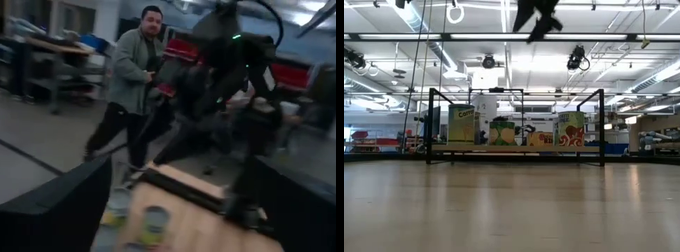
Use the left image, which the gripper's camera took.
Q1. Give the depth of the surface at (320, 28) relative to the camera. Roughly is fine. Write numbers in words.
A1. Four hundred fifty-eight centimetres.

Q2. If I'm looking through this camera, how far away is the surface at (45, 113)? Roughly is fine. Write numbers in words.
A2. Three hundred thirty-nine centimetres.

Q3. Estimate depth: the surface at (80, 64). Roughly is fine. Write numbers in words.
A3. Three hundred ninety-three centimetres.

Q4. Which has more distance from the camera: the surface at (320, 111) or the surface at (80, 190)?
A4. The surface at (320, 111).

